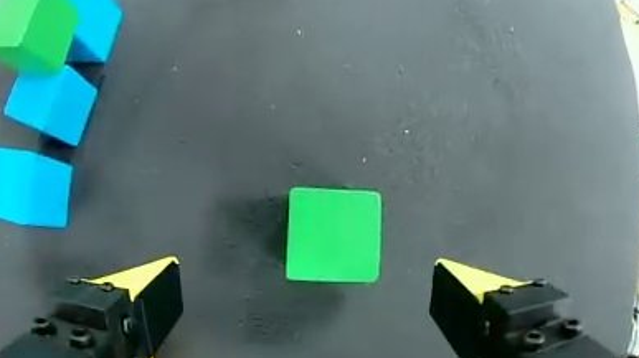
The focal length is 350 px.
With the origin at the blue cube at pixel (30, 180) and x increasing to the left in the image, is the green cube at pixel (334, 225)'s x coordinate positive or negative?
negative

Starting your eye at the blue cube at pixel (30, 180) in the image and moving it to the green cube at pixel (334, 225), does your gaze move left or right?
right

